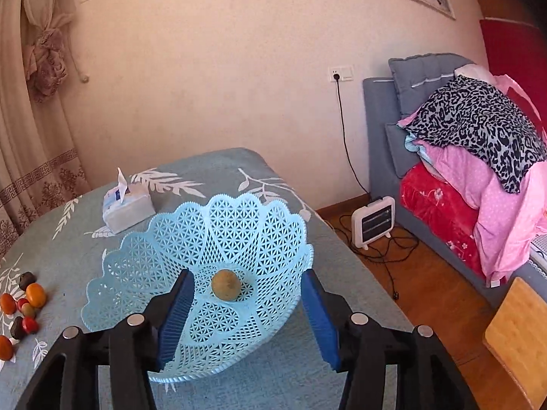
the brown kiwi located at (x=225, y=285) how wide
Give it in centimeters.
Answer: About 2.8 centimeters across.
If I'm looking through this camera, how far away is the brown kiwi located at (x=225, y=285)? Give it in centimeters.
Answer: It's roughly 19.4 centimeters from the lens.
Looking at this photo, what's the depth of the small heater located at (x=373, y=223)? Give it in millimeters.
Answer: Around 1149 millimeters.
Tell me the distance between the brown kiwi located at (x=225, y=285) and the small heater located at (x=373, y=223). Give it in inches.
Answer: roughly 47.1 inches
